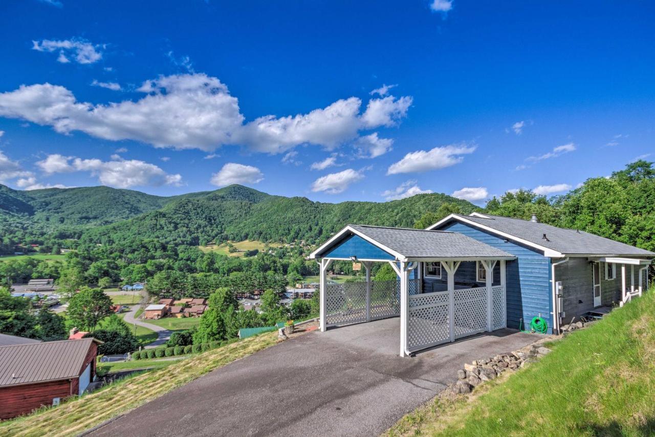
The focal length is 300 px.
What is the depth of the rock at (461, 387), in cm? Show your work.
Endpoints: (453, 386), (473, 386)
Actual size ≈ 36.3 cm
Size in pixels = 473 - 453 = 20 px
Depth = focal length × actual size / size in pixels = 300 × 36.3 / 20 = 544.5 cm
